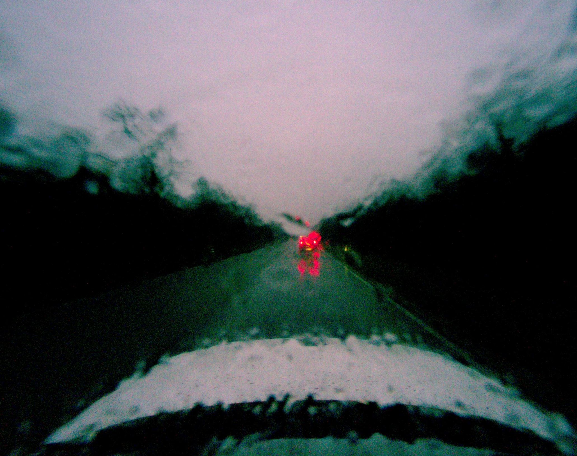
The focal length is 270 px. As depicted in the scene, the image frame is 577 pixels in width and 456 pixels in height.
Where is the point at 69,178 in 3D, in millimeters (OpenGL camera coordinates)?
(-10300, 2275, -13342)

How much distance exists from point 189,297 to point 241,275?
3.78m

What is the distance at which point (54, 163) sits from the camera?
1266 cm

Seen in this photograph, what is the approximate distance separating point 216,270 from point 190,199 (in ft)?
61.9

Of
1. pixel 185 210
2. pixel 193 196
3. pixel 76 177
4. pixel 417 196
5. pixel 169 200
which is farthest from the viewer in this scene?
pixel 193 196

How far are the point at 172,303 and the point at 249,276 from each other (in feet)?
13.5

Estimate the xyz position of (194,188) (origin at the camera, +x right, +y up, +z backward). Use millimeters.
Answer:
(-12010, 4978, -35730)

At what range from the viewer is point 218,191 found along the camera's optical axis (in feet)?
120

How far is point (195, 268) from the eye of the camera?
13.6m

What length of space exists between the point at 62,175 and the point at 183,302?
1128cm

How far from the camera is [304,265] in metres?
22.8

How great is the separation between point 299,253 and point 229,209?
18516 mm

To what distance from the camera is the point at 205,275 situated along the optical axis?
11.0 meters

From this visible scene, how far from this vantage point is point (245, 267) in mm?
14071

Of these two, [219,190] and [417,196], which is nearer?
[417,196]

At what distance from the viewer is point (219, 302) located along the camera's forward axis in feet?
21.8

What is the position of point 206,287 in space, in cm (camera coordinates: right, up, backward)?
(-251, -180, -838)

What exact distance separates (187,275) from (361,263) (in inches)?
335

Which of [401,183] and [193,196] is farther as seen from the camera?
[193,196]

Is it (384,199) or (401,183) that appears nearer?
(401,183)

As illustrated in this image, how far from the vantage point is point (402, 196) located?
1911 centimetres

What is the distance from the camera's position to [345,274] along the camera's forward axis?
18.5m

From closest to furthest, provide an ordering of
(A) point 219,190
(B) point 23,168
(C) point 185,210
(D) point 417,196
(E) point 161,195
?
(B) point 23,168 < (D) point 417,196 < (E) point 161,195 < (C) point 185,210 < (A) point 219,190
